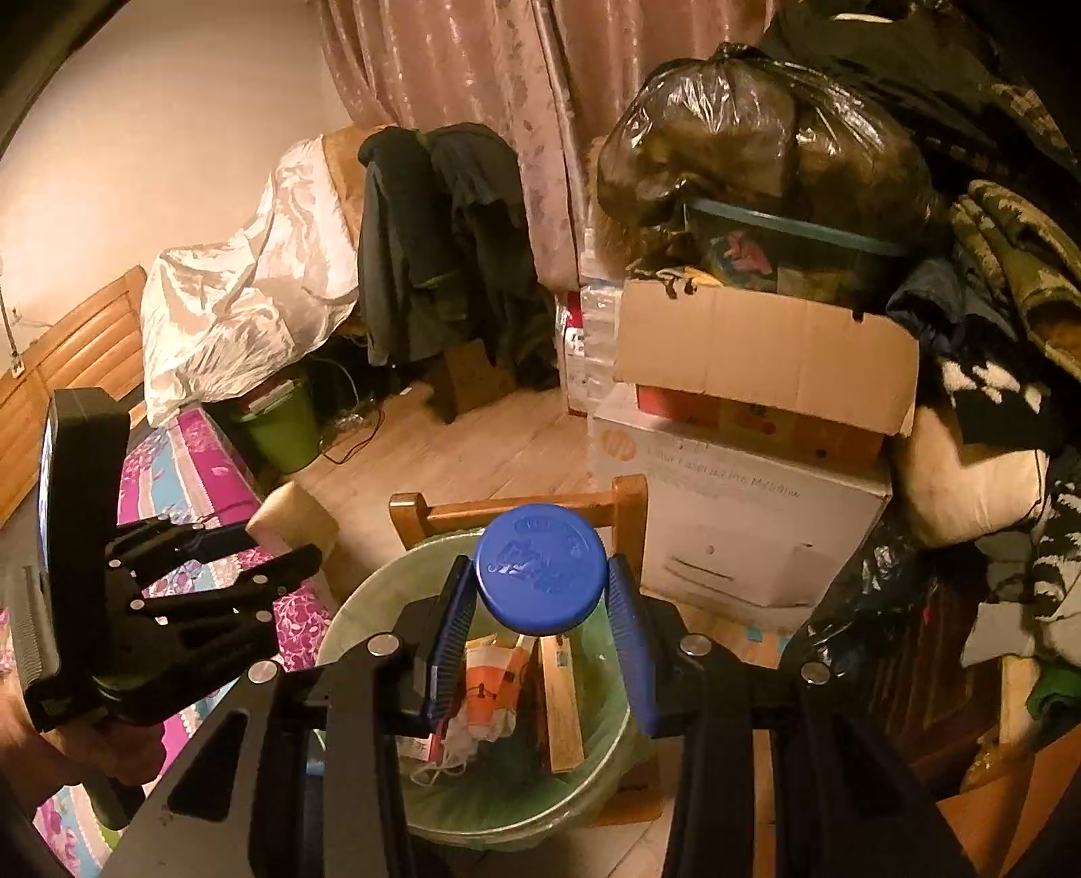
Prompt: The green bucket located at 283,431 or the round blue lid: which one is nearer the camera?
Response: The round blue lid.

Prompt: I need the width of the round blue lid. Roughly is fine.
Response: 0.04 m.

